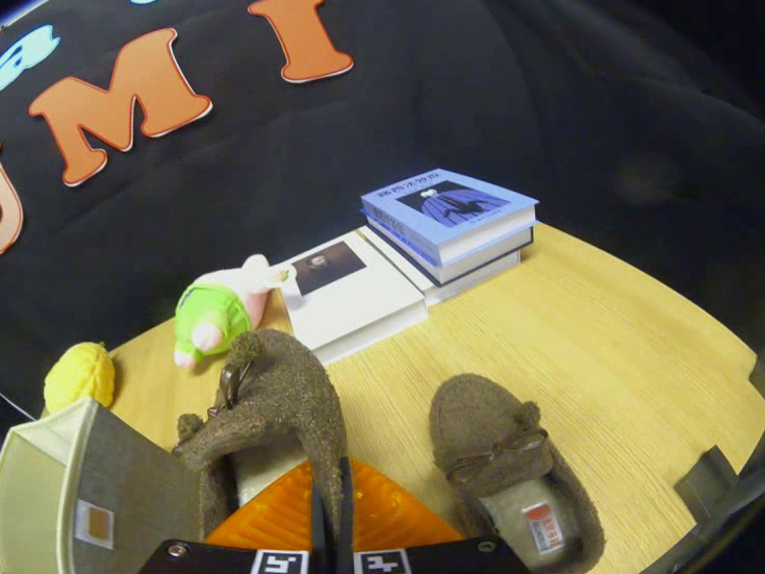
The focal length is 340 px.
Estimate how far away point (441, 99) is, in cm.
60.3
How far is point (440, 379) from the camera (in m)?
0.333
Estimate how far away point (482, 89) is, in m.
0.589
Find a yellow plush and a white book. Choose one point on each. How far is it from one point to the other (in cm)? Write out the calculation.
Yellow plush: pixel (80, 376), depth ≈ 45.0 cm
White book: pixel (353, 301), depth ≈ 43.5 cm
Difference across the image ≈ 46.6 cm
Depth difference = 45.0 - 43.5 = 1.5 cm
Distance = sqrt(difference across the image^2 + depth difference^2) = sqrt(46.6^2 + 1.5^2) = 46.6 cm
